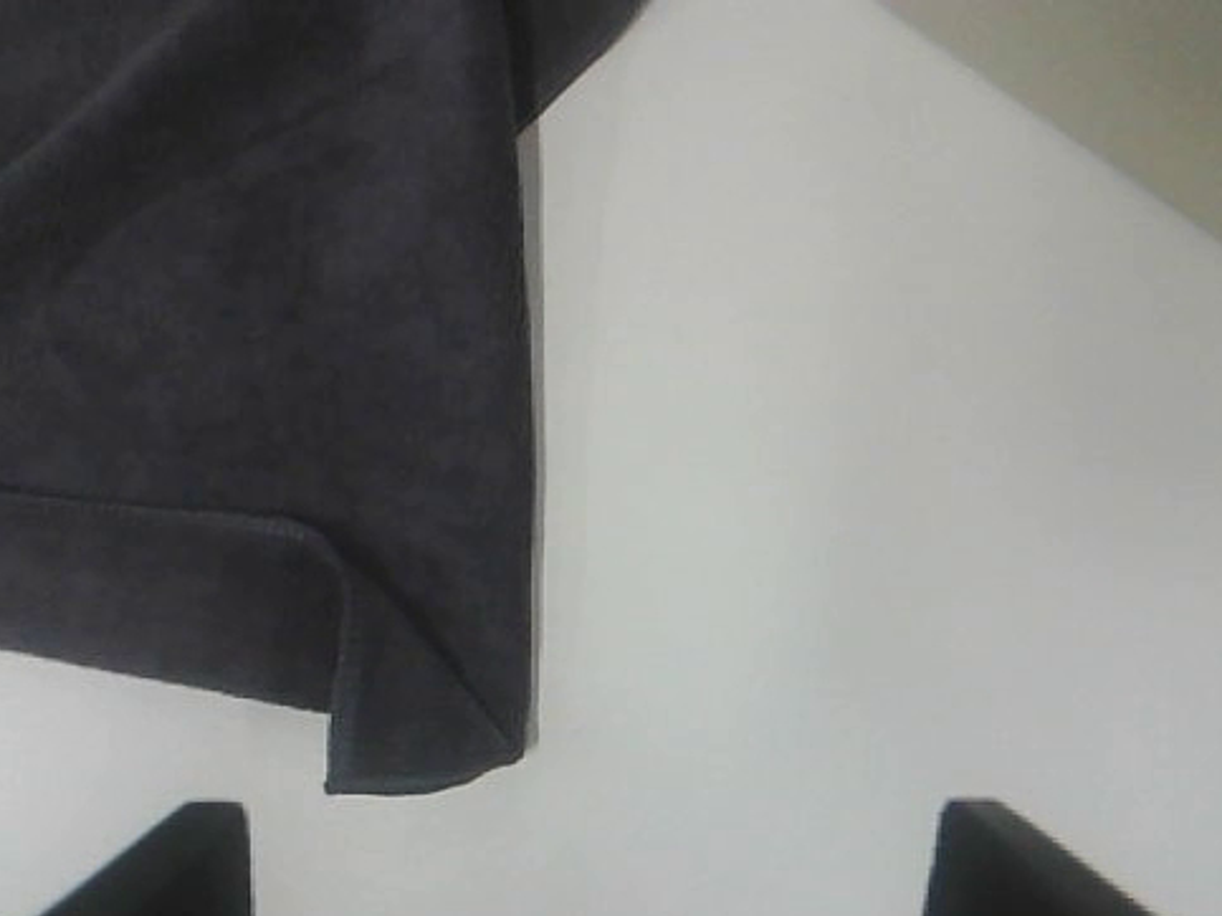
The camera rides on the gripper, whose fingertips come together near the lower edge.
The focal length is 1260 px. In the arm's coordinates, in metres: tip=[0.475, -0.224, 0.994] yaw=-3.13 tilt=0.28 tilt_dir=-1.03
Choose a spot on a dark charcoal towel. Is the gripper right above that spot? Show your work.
Dark charcoal towel: pixel (158, 360)
Spot straight below the gripper: (691, 562)
Gap right in the image ≈ -0.165 m
Gap up in the image ≈ 0.057 m
Image right, in the arm's axes = (cos(yaw), sin(yaw)) = (cos(-3.13), sin(-3.13)) = (-1.000, -0.012)
Image up, in the arm's axes = (-sin(yaw), cos(yaw)) = (0.012, -1.000)
Move = gap right × image right + gap up × image up = -0.165 × (-1.000, -0.012) + 0.057 × (0.012, -1.000) = (0.166, -0.055) m
Goal = tip + move = (0.475, -0.224) + (0.166, -0.055) = (0.641, -0.279) m
Distance to move = √(0.166² + (-0.055)²) = 0.175 m
Lined up (within 0.02 m)? 0.175 ≥ 0.02, so no
